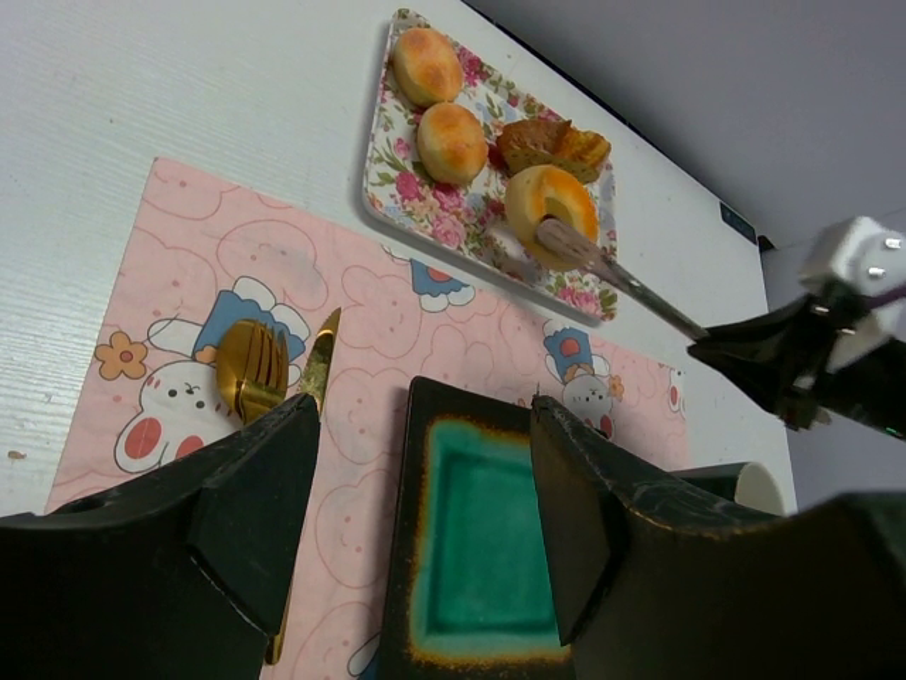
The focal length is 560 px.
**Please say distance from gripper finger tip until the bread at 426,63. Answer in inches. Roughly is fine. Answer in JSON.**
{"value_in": 15}

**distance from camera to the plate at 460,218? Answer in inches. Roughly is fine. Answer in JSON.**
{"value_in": 19}

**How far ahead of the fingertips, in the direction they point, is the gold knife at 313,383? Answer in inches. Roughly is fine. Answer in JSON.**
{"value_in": 5}

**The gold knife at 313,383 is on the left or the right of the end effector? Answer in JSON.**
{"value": "left"}

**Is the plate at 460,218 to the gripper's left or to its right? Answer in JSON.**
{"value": "right"}

